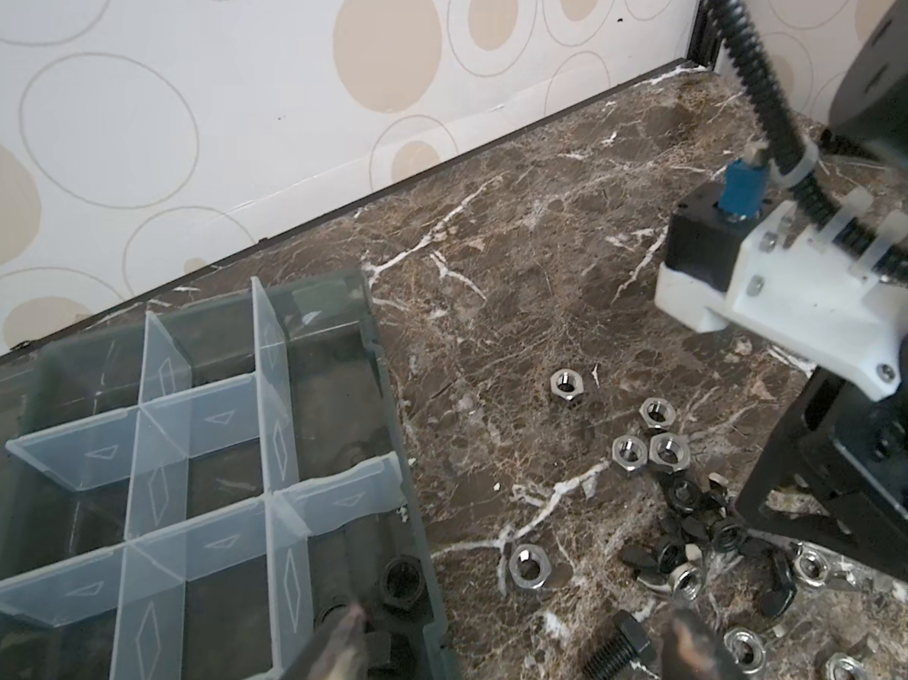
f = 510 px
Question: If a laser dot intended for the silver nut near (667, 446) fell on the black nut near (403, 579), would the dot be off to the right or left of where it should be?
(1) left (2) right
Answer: 1

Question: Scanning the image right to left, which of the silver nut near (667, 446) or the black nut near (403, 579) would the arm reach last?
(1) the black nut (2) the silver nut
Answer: 1

